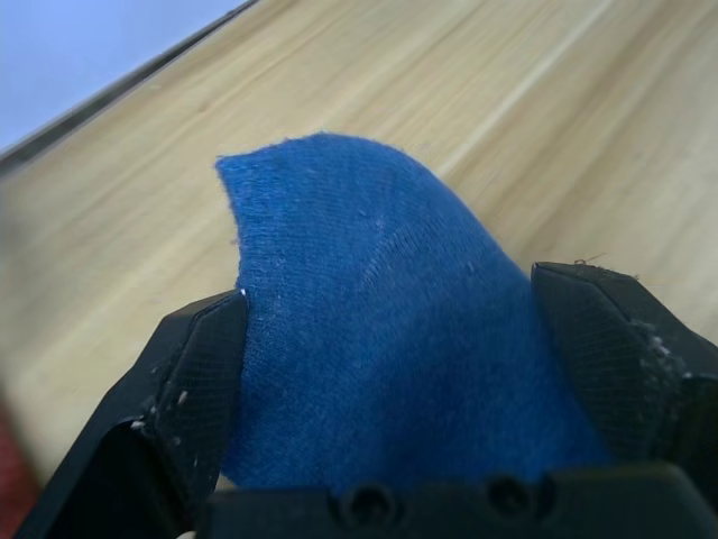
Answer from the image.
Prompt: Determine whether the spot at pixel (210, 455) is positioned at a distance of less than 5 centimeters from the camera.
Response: no

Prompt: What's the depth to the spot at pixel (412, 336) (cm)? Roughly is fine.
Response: 10 centimeters from the camera.

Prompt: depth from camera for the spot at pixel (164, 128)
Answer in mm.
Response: 149 millimeters.

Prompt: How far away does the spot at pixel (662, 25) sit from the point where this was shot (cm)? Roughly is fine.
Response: About 16 centimeters from the camera.

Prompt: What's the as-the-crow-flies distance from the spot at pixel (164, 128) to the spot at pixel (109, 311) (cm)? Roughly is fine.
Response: It's about 6 centimeters.

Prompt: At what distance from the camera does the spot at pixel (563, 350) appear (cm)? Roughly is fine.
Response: Maybe 9 centimeters.

